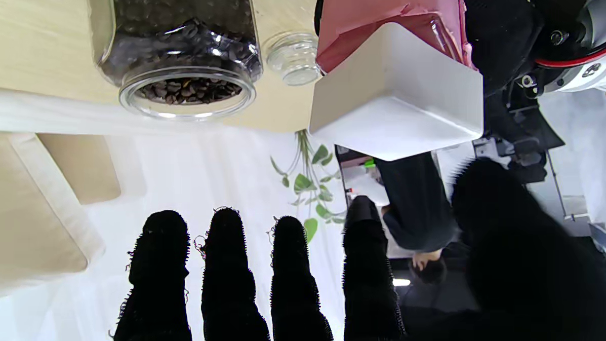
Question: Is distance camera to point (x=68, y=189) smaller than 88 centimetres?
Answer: yes

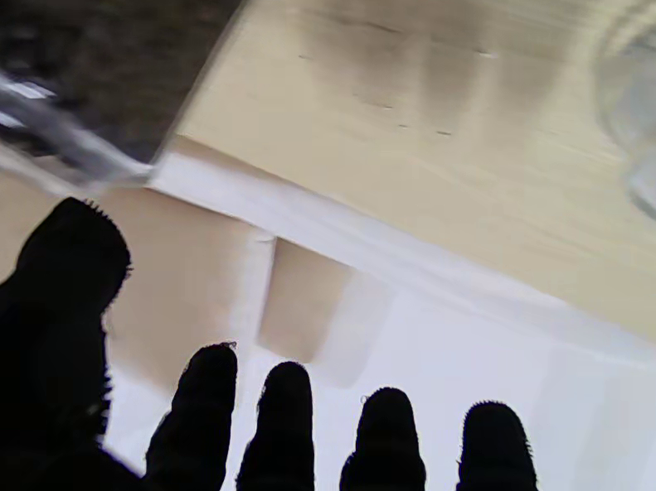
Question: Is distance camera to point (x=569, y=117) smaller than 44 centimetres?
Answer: yes

